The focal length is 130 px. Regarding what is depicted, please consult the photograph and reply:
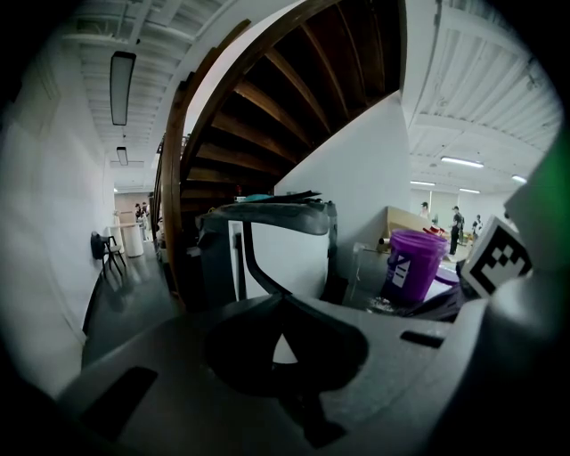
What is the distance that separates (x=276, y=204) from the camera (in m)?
0.539

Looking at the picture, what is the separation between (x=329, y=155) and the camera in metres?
1.435

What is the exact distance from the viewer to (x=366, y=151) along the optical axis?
1.228 meters

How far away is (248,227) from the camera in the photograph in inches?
19.33

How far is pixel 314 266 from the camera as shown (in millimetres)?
508

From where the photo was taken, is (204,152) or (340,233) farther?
(340,233)

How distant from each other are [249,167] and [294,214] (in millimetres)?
1082

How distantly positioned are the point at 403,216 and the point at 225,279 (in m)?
1.634

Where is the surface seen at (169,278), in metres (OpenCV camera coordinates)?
(-1.290, 0.578, 1.219)

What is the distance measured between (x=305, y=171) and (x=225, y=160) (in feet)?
3.245

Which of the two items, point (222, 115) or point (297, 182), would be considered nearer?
point (222, 115)

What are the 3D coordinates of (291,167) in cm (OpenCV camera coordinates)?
(12.2, -79.7, 168.6)

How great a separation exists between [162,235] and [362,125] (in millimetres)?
2551

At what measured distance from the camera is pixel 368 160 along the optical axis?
124.4cm

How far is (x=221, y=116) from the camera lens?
28.33 inches

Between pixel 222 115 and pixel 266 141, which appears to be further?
pixel 266 141

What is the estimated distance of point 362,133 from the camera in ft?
3.907

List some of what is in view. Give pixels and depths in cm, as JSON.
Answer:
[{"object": "black-and-white washing machine", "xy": [285, 249], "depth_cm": 47.6}]
